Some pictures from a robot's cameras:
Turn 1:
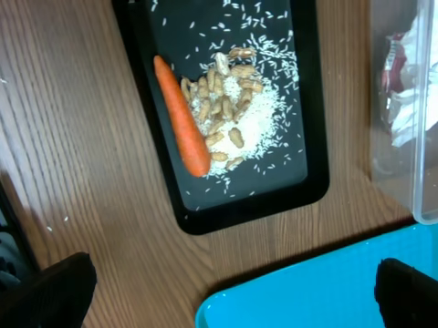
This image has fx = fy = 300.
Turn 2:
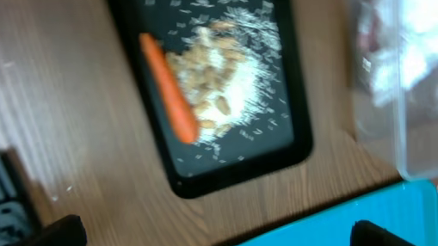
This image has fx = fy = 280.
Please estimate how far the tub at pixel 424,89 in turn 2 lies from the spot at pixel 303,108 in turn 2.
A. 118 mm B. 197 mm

B

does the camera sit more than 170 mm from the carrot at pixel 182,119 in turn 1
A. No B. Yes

B

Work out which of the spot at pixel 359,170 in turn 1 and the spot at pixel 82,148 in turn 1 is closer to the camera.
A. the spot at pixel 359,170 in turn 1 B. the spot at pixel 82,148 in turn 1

B

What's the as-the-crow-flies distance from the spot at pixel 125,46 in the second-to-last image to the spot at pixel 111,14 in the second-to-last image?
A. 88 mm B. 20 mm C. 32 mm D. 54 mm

C

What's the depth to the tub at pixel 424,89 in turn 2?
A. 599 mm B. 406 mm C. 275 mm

B

